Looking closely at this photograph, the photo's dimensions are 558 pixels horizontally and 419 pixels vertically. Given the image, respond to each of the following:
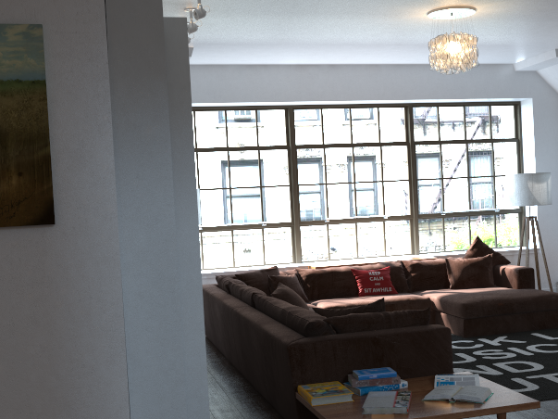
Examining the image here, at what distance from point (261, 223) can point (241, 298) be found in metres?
2.83

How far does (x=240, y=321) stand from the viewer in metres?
6.23

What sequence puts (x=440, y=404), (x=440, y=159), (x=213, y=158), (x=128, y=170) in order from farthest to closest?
1. (x=440, y=159)
2. (x=213, y=158)
3. (x=440, y=404)
4. (x=128, y=170)

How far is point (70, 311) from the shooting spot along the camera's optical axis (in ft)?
8.44

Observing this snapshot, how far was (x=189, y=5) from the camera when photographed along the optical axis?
668cm

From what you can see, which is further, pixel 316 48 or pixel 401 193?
pixel 401 193

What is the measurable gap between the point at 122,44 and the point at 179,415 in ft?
5.77

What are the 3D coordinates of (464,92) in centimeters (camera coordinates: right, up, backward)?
(232, 147, -1020)

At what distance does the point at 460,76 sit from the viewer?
10188 mm

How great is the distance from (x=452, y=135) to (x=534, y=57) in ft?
4.71

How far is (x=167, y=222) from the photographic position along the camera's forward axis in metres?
3.91

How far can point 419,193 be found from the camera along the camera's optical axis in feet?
34.2

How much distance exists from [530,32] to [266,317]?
4.46 meters

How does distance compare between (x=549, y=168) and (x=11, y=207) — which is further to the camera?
(x=549, y=168)

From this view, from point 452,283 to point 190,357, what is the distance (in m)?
4.87

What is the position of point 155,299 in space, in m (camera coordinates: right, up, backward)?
(-0.58, -0.42, -3.90)

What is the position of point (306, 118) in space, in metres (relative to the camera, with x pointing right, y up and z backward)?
(0.35, 1.12, -10.14)

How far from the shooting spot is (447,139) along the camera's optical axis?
1055cm

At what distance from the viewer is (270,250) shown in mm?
10026

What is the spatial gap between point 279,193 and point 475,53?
11.6ft

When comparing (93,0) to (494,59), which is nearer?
(93,0)

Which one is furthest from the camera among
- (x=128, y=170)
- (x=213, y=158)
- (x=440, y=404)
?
(x=213, y=158)

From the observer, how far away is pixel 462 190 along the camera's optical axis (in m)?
10.6
